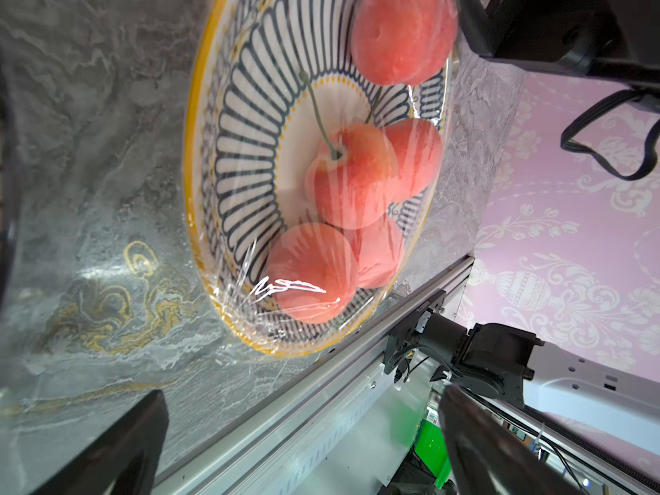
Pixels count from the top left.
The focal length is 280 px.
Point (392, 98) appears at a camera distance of 188 millimetres.
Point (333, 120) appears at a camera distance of 156 millimetres.
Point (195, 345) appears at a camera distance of 143 millimetres.
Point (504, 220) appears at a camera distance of 654 millimetres.
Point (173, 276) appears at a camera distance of 122 millimetres.
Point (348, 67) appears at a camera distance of 152 millimetres.
